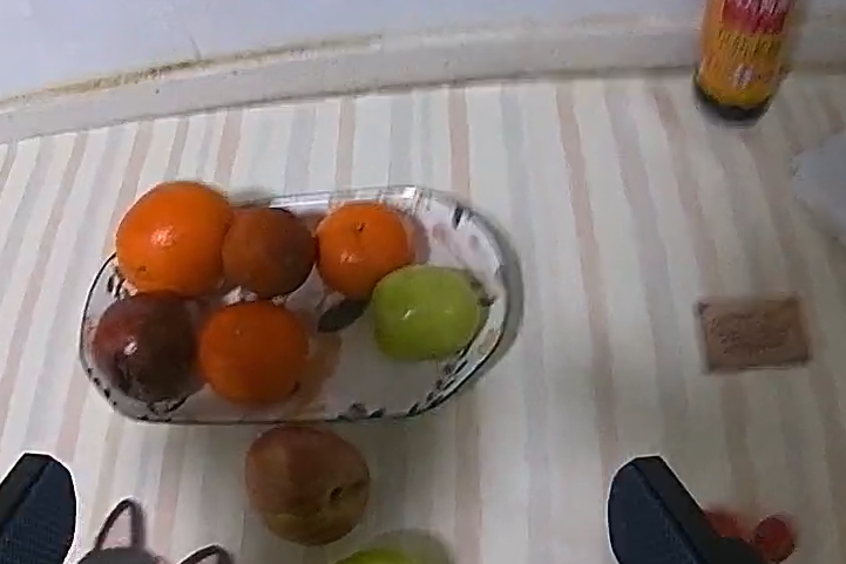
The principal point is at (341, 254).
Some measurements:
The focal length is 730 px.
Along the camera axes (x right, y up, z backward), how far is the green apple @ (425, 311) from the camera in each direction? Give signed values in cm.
4.7, -2.5, -38.7
